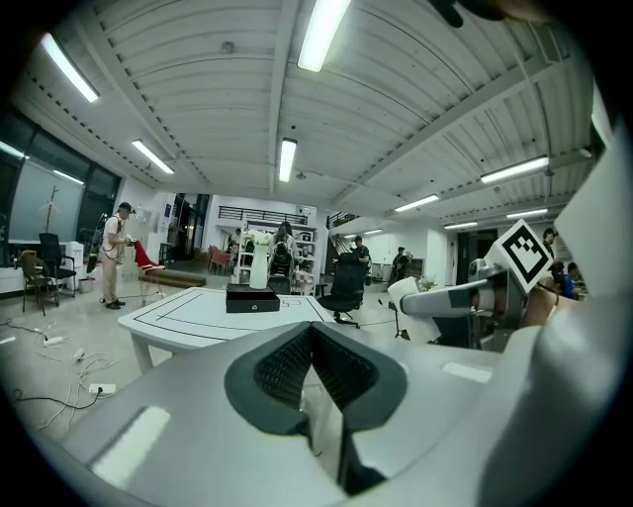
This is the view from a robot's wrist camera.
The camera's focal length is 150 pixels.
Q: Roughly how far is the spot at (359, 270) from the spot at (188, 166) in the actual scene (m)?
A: 4.15
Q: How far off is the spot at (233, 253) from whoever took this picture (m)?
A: 4.95
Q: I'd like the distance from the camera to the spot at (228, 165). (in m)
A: 2.83
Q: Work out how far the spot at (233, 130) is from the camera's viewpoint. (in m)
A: 1.81
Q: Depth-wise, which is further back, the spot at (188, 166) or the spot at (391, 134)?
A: spot at (188, 166)
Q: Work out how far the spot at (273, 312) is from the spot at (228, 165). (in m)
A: 3.55
